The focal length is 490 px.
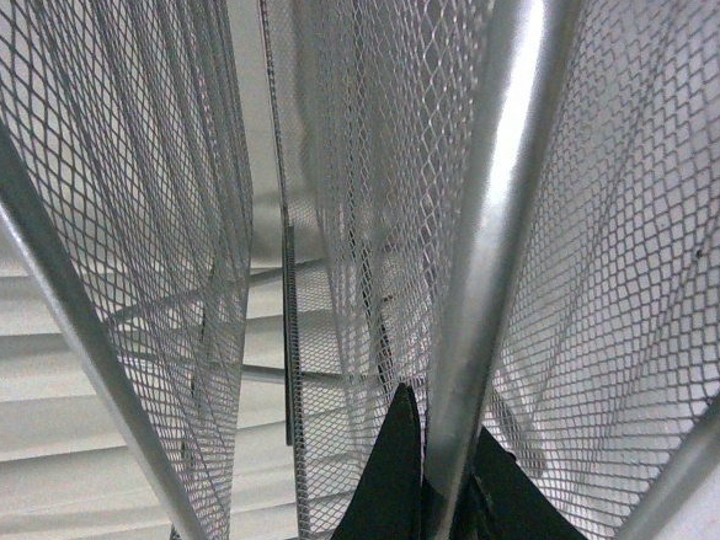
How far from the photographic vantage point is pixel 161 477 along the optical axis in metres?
0.131

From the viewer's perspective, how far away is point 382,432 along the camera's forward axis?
81mm

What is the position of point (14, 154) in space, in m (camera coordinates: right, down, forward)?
(-0.059, -0.020, 0.084)

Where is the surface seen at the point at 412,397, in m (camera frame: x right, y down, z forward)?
(0.010, 0.023, 0.089)

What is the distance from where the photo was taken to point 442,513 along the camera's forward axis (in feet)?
0.253

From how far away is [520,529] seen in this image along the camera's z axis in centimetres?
6.2

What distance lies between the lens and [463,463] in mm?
72

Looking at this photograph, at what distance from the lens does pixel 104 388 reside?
10.8cm

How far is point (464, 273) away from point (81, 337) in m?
0.080

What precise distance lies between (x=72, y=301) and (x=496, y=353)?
82mm

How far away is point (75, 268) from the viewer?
97 mm

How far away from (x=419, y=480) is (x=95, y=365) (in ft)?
0.243

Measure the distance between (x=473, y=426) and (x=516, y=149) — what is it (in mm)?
40

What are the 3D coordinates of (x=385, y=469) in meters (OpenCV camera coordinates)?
(0.004, 0.030, 0.073)

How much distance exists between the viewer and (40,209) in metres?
0.090

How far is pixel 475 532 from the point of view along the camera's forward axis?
0.228 feet
